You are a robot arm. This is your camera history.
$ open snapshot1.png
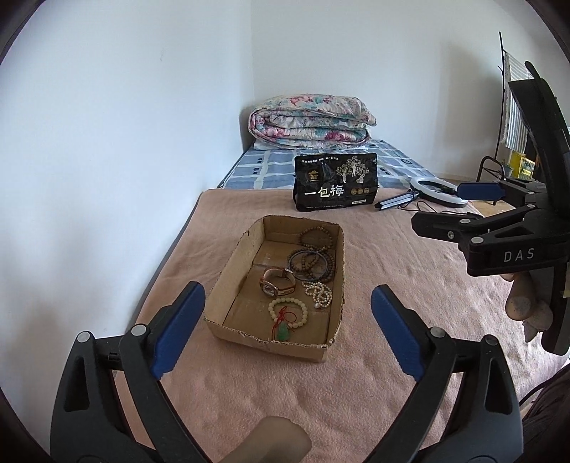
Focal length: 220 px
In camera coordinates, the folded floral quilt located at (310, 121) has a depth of 114.5 cm.
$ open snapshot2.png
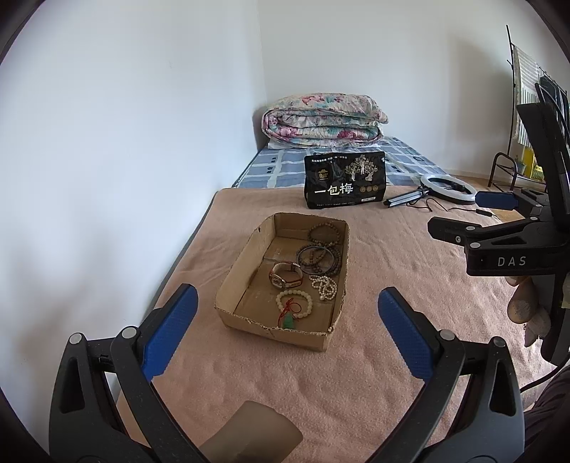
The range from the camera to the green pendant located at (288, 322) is 30.5 cm.
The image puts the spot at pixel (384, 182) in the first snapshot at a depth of 80.0 cm.
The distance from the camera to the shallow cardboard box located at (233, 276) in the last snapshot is 34.4 cm.
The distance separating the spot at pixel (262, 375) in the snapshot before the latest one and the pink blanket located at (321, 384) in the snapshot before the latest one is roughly 7.7 cm.
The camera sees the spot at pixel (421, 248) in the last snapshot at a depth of 42.9 cm.
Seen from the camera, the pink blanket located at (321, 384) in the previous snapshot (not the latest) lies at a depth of 22.4 cm.
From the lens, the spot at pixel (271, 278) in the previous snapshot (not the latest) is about 37.8 cm away.
